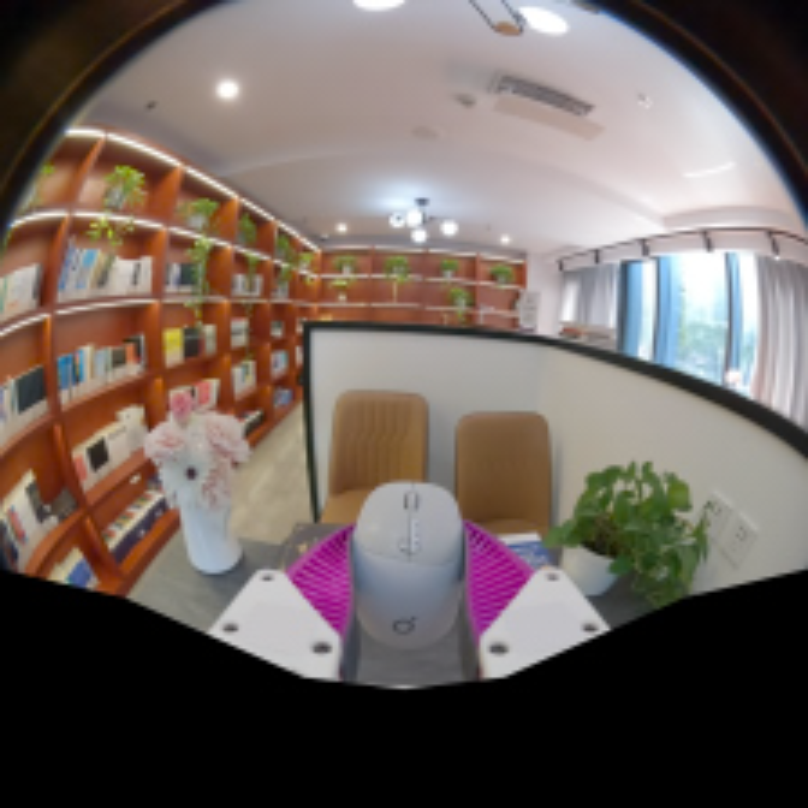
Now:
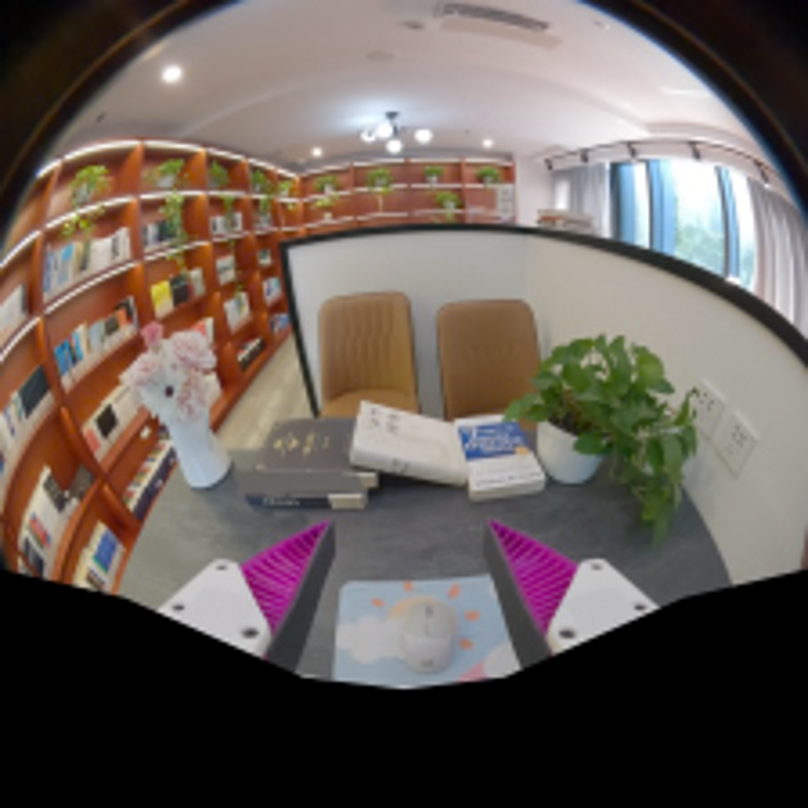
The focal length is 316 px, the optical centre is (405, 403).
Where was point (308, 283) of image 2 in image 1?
[327, 370]
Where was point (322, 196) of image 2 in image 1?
[340, 276]
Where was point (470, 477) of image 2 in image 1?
hidden
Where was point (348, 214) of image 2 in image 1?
[362, 299]
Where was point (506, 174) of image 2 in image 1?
[519, 274]
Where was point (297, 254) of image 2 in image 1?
[320, 338]
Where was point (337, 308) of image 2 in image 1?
[354, 402]
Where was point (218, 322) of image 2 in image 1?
[223, 386]
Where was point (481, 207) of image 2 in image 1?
[492, 307]
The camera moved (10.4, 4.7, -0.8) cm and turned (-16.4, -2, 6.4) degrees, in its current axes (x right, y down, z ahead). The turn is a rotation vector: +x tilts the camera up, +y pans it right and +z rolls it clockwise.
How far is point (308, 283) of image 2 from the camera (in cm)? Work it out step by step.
In image 1: (327, 370)
Lens distortion: too large to triangulate
Depth by eye ≈ 136.0 cm
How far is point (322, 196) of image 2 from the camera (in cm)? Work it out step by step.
In image 1: (340, 276)
Lens distortion: too large to triangulate
Depth by eye ≈ 377.6 cm
